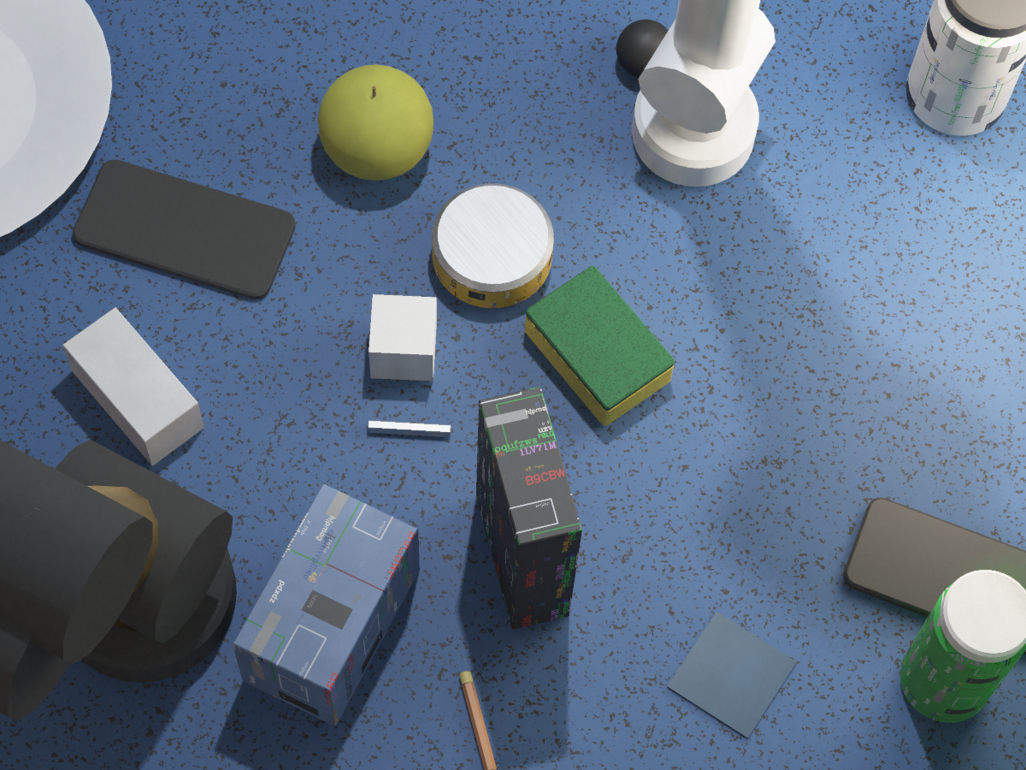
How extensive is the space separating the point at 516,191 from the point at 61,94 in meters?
0.341

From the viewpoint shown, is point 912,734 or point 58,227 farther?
point 58,227

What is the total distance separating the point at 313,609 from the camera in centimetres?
146.9

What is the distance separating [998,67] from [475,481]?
1.511 ft

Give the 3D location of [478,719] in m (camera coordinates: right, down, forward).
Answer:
(-0.022, 0.216, 1.520)

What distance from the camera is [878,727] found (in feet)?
5.025

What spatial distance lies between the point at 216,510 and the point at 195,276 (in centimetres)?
25.6

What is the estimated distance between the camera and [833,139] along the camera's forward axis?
5.609 feet

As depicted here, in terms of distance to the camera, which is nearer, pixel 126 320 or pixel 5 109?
pixel 126 320

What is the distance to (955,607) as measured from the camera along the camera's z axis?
4.645 ft

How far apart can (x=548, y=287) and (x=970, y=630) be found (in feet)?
1.350

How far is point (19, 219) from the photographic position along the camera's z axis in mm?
1642

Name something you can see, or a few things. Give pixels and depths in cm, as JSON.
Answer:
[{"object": "cube", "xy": [403, 337], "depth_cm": 158.9}, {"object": "ball", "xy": [639, 44], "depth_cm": 169.1}]

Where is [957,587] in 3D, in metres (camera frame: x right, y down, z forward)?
(0.269, 0.123, 1.421)

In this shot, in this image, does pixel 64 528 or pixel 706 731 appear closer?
pixel 64 528

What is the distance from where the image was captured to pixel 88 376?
157.2 centimetres

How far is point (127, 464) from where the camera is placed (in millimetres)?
1450

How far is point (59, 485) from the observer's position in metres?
1.286
